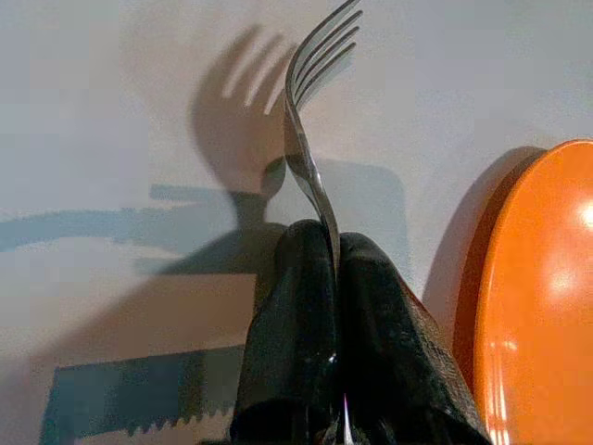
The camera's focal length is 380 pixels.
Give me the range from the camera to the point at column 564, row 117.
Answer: 17.2 centimetres.
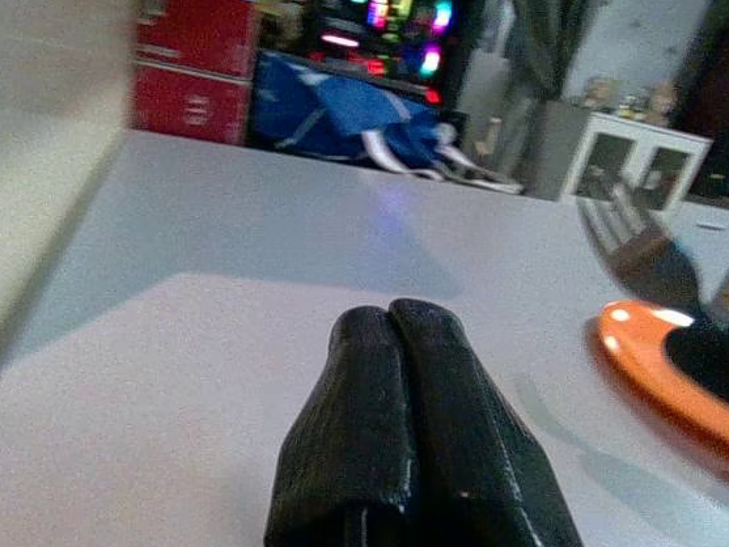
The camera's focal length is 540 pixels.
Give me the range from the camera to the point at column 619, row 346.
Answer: 41.3 centimetres.
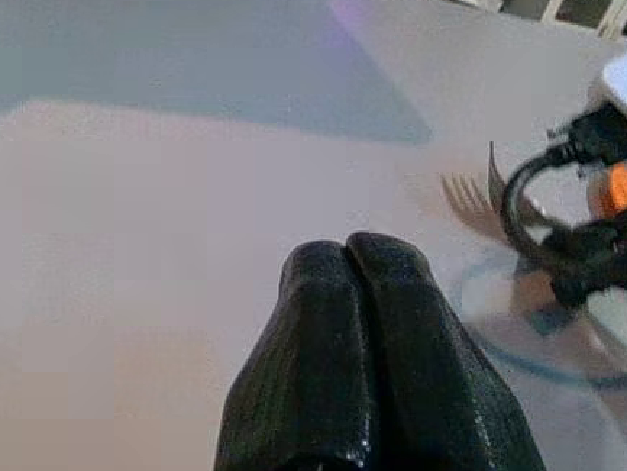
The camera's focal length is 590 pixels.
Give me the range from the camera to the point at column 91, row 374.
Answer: 17.1 centimetres.
